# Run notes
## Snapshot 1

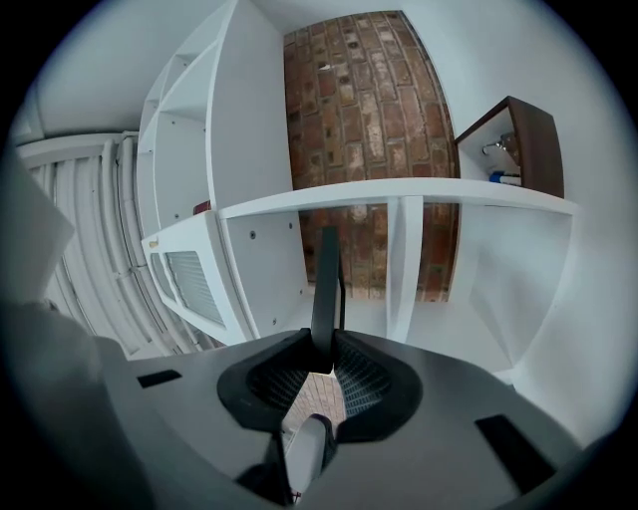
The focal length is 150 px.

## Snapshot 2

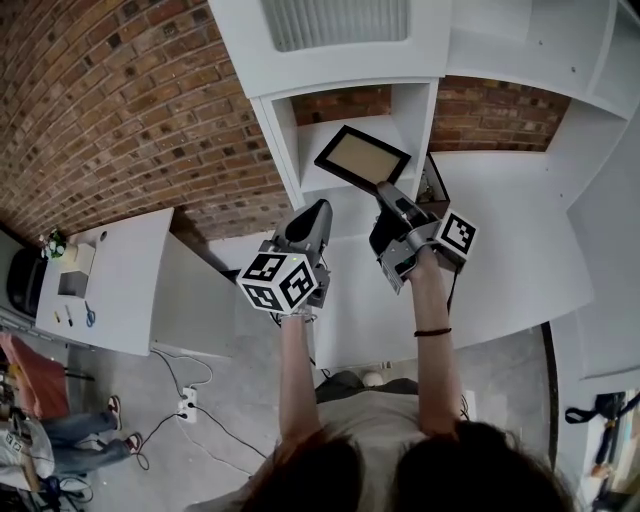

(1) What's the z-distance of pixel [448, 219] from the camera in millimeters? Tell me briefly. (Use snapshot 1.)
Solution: 342 millimetres or so.
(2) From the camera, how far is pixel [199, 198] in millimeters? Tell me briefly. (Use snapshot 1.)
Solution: Looks like 411 millimetres.
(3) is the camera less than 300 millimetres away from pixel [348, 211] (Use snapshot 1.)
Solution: No.
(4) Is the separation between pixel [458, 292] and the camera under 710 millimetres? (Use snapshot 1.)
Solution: Yes.
